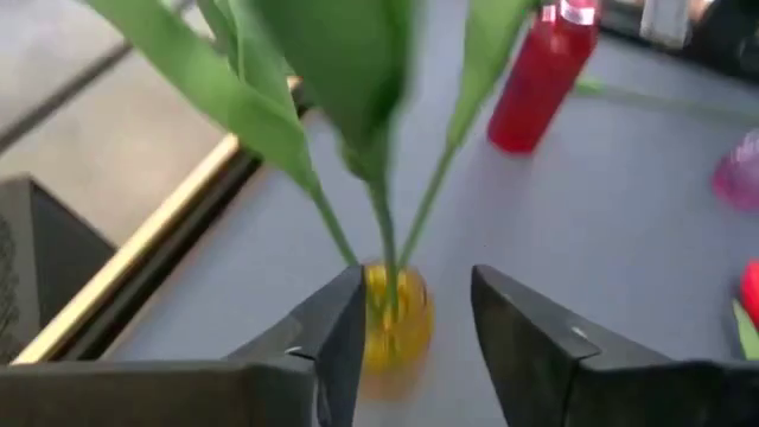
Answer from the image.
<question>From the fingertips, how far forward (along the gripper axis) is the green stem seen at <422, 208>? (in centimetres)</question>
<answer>20.6</answer>
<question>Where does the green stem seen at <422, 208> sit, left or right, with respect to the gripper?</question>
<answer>right</answer>
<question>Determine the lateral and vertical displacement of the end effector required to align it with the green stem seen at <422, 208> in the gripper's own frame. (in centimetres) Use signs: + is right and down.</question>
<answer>[2.2, 4.7]</answer>
